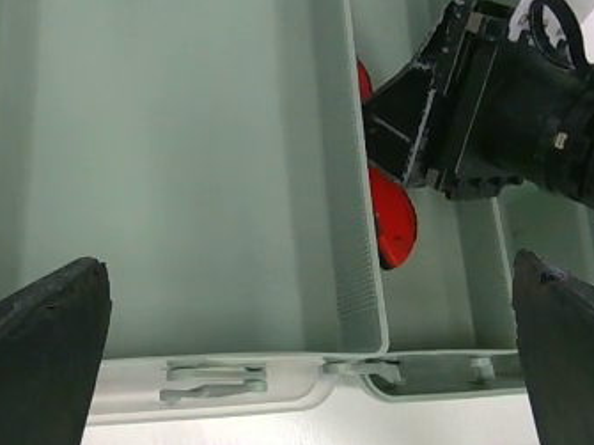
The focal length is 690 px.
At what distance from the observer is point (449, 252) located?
0.446 m

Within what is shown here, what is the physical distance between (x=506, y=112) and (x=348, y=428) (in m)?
0.294

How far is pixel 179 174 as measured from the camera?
13.17 inches

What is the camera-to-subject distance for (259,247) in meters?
0.339

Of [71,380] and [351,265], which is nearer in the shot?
[71,380]

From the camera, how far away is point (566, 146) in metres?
0.309

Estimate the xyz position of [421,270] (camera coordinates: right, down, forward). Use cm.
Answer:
(7.8, 3.0, 43.6)

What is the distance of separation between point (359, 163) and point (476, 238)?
0.460 feet

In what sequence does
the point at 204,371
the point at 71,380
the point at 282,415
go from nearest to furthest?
1. the point at 71,380
2. the point at 204,371
3. the point at 282,415

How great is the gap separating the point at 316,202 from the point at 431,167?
62mm

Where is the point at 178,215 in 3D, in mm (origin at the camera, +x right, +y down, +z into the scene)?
(-56, -4, 329)

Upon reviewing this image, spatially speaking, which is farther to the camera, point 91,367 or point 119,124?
point 119,124

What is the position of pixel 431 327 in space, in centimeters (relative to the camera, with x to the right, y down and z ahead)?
(8.3, 6.4, 43.0)

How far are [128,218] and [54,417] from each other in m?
0.208

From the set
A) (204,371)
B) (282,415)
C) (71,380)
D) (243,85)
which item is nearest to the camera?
(71,380)

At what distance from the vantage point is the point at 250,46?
1.197ft

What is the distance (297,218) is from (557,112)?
0.134 metres

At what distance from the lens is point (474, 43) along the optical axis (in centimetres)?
32.6

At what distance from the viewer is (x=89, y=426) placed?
46.9 centimetres

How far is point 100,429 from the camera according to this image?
0.470 metres

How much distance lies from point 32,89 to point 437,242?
0.846 ft

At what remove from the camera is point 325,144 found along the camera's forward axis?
359mm
